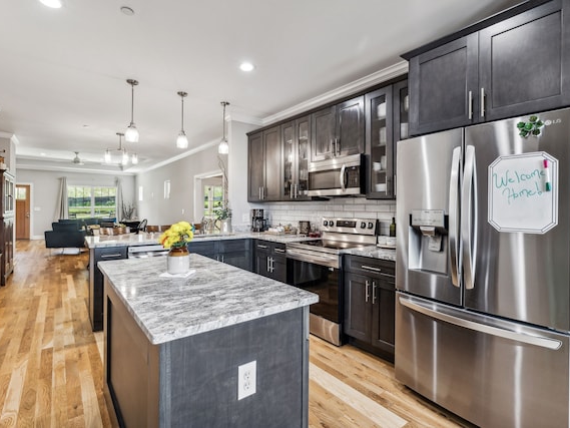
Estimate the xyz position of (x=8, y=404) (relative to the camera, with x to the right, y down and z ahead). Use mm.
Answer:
(-1723, 1186, 1962)

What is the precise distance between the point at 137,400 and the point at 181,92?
3.34 m

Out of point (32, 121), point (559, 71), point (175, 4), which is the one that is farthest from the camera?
point (32, 121)

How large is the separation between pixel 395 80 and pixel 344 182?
1.03 metres

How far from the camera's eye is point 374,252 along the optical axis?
2744 mm

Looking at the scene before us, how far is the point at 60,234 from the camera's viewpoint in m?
7.38

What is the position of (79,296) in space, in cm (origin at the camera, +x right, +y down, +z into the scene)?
(-282, 112, 434)

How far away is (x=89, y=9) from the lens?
7.14 ft

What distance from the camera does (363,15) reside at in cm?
227

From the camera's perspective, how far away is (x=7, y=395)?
205 cm

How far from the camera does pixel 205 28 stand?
95.4 inches

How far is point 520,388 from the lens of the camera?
168 centimetres

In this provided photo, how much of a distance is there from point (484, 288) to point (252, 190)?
3.44 m

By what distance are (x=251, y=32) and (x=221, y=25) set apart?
0.23 m

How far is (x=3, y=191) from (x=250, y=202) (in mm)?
3643

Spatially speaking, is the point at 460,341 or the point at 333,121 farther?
the point at 333,121

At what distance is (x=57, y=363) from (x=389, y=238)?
3.06 metres

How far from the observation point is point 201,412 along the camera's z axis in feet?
3.63

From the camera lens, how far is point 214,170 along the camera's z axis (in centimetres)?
644

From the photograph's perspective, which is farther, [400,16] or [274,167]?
[274,167]

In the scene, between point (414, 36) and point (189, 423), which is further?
point (414, 36)

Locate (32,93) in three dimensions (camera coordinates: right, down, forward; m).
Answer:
(-3.05, -1.45, 3.81)

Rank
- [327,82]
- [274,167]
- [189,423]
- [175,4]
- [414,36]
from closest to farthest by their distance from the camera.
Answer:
[189,423]
[175,4]
[414,36]
[327,82]
[274,167]
